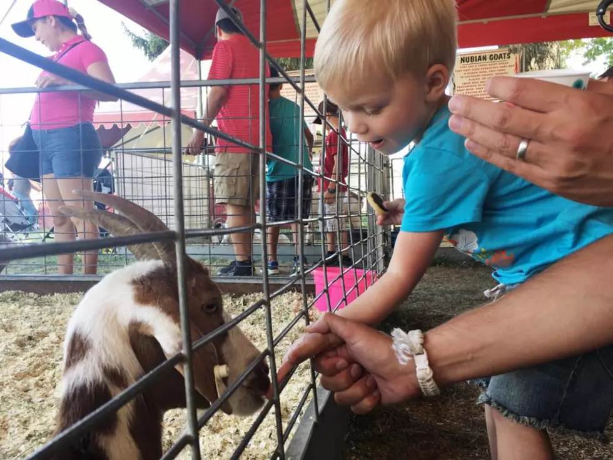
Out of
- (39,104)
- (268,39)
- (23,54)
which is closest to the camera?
(23,54)

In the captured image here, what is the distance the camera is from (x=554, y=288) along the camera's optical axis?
85cm

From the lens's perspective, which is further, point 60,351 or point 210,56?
point 210,56

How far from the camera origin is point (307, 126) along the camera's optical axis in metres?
3.98

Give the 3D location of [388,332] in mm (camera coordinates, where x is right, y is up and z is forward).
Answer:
(464, -579, 2549)

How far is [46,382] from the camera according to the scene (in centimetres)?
193

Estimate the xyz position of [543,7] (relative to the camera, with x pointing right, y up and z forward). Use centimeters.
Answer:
(243, 227, 462)

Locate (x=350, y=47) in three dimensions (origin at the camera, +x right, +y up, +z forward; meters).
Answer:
(0.09, 0.39, 0.95)

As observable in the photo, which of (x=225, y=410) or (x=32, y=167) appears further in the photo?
(x=32, y=167)

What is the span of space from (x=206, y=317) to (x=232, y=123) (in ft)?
6.55

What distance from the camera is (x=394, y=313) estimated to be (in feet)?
9.30

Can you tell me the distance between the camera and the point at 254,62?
279 centimetres

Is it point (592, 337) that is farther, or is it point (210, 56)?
point (210, 56)

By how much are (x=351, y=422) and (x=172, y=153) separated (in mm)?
1354

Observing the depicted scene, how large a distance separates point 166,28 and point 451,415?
4.53 m

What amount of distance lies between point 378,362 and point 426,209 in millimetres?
339

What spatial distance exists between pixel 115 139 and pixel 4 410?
20.4ft

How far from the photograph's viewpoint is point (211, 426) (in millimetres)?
1576

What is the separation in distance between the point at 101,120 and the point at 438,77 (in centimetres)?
699

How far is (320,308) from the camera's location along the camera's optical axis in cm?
269

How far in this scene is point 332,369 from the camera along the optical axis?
1.01 metres

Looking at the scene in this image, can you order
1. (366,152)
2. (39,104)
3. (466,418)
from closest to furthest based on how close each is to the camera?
(466,418), (39,104), (366,152)

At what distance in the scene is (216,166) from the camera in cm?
310
